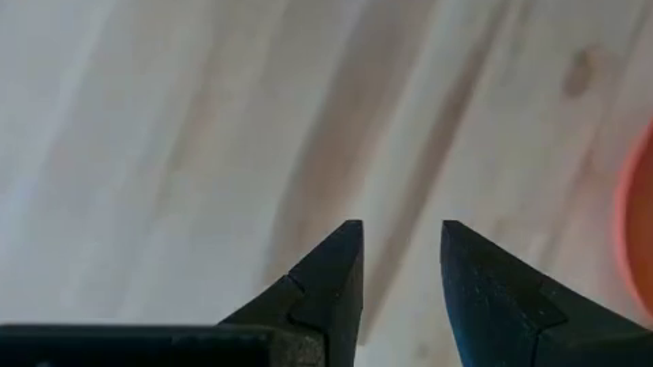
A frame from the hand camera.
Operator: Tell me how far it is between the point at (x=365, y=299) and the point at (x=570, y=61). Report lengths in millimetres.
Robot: 211
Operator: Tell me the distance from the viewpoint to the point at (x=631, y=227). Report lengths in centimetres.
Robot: 28.1
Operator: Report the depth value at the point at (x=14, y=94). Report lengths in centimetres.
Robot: 26.6
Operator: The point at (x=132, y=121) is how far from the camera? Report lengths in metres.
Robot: 0.271
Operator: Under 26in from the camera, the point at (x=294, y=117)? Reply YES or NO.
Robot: YES
